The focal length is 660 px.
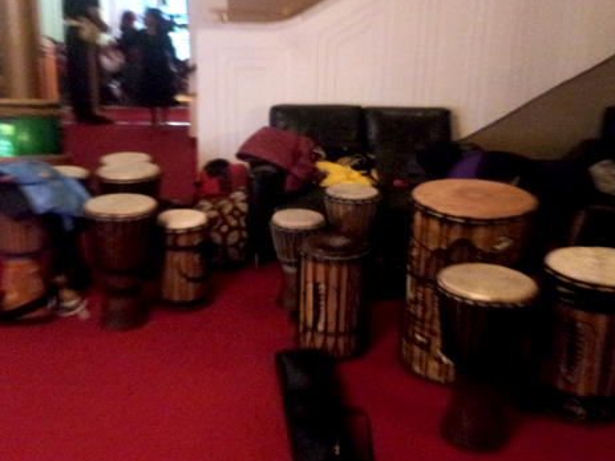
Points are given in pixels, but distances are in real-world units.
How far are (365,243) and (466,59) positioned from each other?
7.16 ft

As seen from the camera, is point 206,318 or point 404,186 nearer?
point 206,318

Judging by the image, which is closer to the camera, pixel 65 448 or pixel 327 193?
pixel 65 448

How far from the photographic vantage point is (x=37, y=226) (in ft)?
9.79

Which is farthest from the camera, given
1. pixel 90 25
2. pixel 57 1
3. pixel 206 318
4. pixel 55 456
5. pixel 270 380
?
pixel 57 1

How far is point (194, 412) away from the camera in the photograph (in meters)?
2.43

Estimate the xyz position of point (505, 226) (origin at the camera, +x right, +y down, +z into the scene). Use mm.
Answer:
(745, -15, 2460)

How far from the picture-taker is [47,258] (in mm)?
3293

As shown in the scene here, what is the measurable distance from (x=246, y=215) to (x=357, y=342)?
1.22 meters

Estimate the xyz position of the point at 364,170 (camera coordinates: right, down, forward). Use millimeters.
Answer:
(356, -372, 4078)

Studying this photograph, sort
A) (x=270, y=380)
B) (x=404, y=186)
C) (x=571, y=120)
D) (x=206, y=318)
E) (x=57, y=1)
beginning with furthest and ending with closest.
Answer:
(x=57, y=1)
(x=571, y=120)
(x=404, y=186)
(x=206, y=318)
(x=270, y=380)

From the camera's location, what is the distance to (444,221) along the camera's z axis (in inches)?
98.9

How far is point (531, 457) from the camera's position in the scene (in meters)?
2.23

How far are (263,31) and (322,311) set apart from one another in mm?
2318

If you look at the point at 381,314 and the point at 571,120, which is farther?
the point at 571,120

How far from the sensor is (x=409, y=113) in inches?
169

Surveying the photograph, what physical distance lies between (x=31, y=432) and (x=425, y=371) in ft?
4.84

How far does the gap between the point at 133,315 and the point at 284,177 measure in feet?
3.88

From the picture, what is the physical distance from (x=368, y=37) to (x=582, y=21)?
4.75 ft

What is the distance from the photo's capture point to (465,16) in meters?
4.35

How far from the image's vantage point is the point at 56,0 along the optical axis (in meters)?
10.0

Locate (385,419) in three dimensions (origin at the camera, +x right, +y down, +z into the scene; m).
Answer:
(0.29, 0.69, 2.42)

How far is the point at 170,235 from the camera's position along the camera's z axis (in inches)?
124
